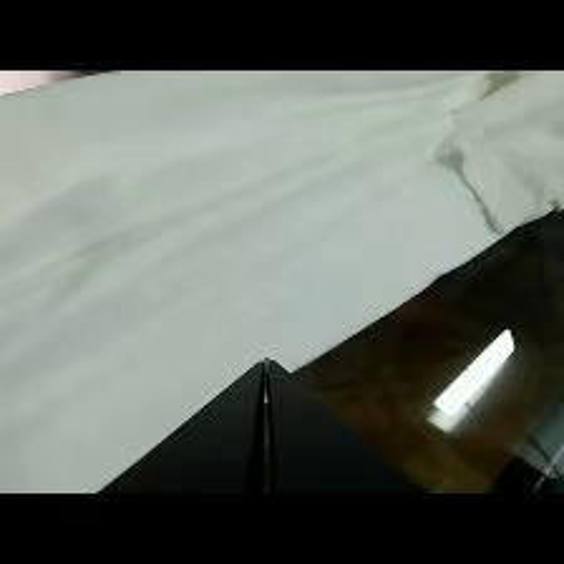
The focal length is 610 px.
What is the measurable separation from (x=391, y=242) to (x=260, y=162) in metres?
0.137

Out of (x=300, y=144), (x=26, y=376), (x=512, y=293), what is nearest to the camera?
(x=26, y=376)

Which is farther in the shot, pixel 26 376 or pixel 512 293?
pixel 512 293

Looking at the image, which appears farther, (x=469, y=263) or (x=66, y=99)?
(x=469, y=263)

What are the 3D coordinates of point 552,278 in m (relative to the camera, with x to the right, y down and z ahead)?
(0.309, -0.014, 0.644)

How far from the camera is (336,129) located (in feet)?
1.449

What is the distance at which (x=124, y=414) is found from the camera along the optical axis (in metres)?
0.333

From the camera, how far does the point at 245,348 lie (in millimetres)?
385

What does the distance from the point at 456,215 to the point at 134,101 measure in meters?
0.310

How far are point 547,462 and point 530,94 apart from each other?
377mm

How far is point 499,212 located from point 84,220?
1.313 ft

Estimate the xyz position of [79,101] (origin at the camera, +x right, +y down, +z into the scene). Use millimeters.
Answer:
(-97, -100, 319)

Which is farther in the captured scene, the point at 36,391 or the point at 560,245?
the point at 560,245

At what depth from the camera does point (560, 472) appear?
25.17 inches

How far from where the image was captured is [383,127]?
47.6 centimetres

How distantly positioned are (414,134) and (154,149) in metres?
0.245

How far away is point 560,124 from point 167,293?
0.474m

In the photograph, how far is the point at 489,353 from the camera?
568 millimetres

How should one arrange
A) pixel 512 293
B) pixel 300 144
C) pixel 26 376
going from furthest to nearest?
pixel 512 293, pixel 300 144, pixel 26 376

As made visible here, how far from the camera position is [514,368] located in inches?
23.33

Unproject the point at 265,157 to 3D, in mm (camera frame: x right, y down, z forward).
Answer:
(2, -89, 400)

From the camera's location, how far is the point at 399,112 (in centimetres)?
48.7

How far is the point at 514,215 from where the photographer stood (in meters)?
0.579
